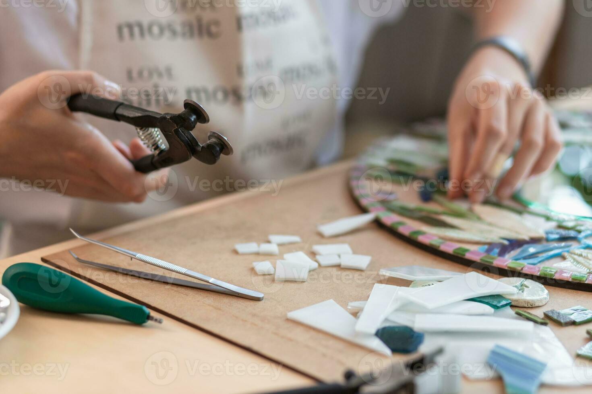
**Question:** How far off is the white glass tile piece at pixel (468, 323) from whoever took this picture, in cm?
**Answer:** Around 51.5 centimetres

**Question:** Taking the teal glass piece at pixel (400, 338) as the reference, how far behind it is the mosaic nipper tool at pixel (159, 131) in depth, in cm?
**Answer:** Around 12.7 centimetres

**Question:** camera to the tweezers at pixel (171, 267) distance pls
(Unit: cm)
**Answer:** Around 58.3 centimetres

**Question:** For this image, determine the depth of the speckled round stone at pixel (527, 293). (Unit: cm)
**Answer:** Around 56.0 centimetres

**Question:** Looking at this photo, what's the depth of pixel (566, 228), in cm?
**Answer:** Around 67.6 centimetres

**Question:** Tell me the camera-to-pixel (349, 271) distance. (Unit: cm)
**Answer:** Around 60.6 centimetres

